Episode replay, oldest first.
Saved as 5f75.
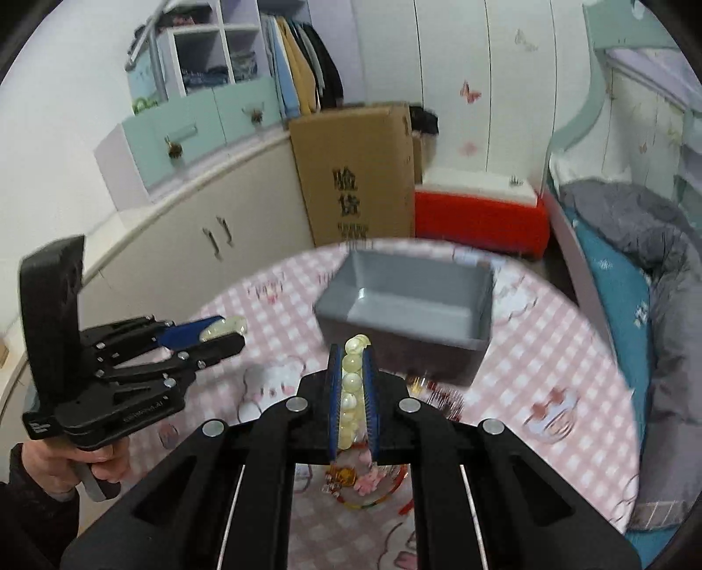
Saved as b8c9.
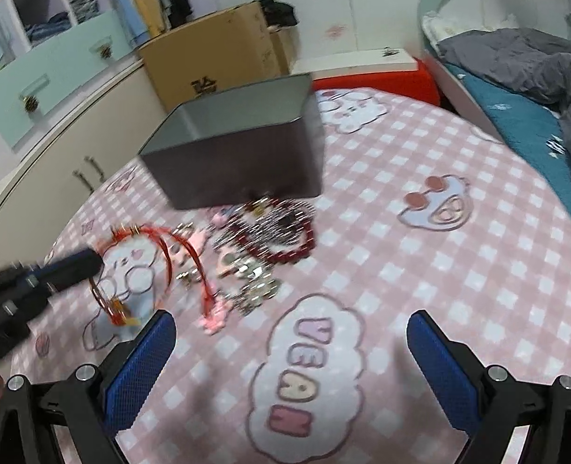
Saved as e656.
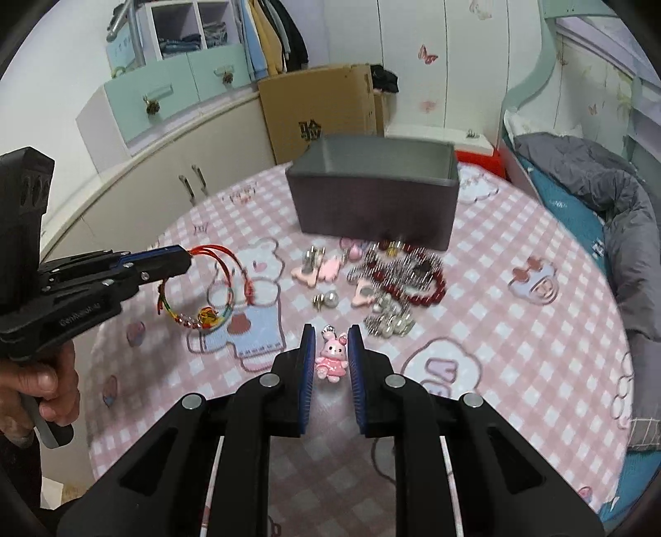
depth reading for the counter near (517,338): 14.1 cm.
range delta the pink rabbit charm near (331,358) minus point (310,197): -9.5 cm.
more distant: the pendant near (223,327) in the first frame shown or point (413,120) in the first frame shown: Point (413,120) in the first frame shown.
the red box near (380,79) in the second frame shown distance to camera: 118.7 cm.
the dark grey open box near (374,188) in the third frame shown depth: 18.6 cm.
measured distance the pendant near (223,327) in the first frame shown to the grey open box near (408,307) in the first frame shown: 19.1 cm.
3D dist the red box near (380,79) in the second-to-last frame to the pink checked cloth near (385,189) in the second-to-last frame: 125.6 cm.
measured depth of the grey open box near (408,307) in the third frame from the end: 29.4 cm.
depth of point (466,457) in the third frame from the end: 5.9 cm.
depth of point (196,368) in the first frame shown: 14.5 cm.
